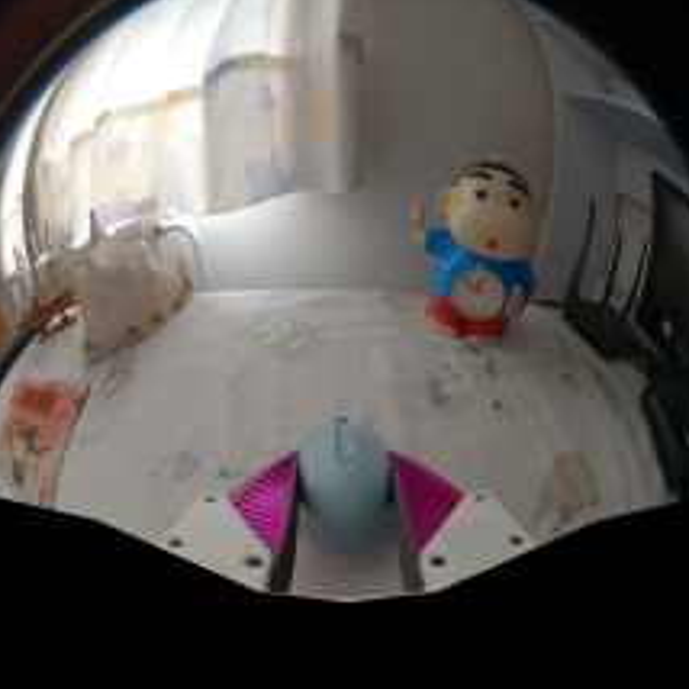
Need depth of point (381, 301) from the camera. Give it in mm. ~394 millimeters.
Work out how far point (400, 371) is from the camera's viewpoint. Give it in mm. ~281 millimeters.
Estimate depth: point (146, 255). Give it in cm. ~30.5 centimeters.
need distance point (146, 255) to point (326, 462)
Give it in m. ~0.370 meters.
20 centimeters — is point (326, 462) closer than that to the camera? Yes.
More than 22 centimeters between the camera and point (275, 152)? Yes.
